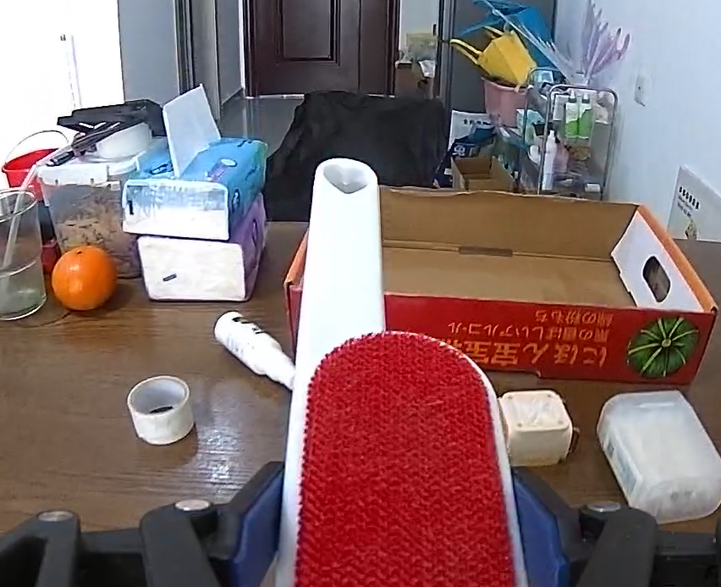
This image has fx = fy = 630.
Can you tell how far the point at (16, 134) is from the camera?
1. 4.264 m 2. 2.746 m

2

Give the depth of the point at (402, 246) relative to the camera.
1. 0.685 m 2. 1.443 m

1

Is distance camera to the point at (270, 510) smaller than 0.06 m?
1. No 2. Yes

1

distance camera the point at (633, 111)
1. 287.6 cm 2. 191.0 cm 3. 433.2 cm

2

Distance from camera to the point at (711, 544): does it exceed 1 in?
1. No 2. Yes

2

